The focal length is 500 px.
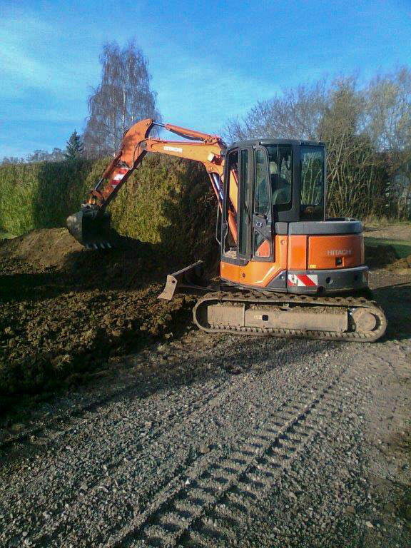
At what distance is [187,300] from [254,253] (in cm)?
183

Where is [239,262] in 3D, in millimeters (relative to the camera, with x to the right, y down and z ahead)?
(472, -154, 6922)

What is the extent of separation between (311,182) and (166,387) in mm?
3562

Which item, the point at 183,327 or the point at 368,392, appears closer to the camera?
the point at 368,392

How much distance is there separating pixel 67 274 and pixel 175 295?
275 cm

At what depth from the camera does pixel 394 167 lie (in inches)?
878

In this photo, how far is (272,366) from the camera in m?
5.54

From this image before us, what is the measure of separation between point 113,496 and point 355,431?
2.00 m

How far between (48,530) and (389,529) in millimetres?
1869

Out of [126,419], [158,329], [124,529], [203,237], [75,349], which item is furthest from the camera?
[203,237]

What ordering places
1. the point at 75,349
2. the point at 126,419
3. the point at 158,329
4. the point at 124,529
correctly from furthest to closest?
the point at 158,329
the point at 75,349
the point at 126,419
the point at 124,529

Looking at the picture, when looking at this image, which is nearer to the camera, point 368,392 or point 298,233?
point 368,392

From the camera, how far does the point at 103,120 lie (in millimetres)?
37656

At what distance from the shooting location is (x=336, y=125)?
2019 centimetres

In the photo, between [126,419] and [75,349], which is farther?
[75,349]

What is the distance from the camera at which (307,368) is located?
17.9ft

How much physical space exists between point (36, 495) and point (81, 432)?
862 millimetres

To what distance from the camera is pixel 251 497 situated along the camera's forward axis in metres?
3.01

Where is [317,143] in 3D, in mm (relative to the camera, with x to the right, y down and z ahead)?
(1507, -1767, 6703)

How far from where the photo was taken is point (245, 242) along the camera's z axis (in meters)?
6.75

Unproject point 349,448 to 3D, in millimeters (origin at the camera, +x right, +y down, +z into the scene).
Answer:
(1071, 1293, 3682)

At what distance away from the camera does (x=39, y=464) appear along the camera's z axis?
11.0 ft

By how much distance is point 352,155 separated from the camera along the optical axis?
2098cm
